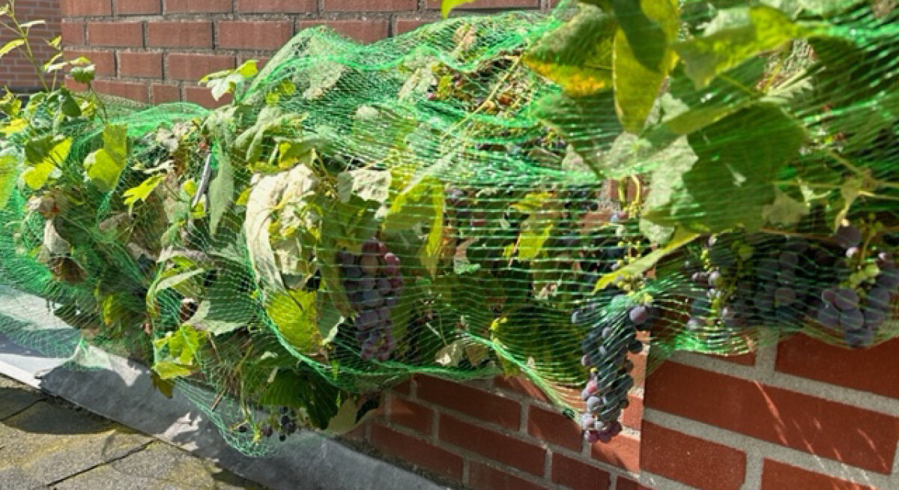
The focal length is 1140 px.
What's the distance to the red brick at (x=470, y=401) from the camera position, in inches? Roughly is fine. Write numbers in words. sixty-seven inches
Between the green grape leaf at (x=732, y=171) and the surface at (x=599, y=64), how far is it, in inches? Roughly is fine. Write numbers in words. six inches
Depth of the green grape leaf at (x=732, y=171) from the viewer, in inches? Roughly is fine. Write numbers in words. thirty-eight inches
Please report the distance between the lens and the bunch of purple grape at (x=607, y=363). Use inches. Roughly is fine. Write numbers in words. forty-seven inches
